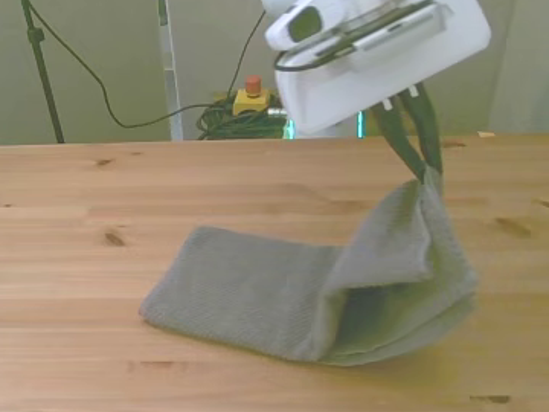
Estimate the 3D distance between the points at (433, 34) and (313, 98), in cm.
12.2
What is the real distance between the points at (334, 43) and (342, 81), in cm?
3.6
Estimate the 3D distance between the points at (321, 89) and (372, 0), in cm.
8.7
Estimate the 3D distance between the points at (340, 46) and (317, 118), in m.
0.066
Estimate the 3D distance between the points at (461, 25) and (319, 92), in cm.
14.1
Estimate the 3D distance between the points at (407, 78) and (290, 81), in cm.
10.9
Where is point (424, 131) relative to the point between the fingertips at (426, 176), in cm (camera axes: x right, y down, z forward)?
-0.8, -4.1, -2.2
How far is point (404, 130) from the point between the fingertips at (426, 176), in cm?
5.6
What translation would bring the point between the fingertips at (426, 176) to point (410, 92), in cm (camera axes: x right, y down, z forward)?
-2.4, -7.7, -3.1
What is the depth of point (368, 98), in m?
0.549
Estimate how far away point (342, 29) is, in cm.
53.3
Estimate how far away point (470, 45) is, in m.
0.546
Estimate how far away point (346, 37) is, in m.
0.532
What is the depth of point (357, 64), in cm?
54.0
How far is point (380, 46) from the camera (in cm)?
54.1
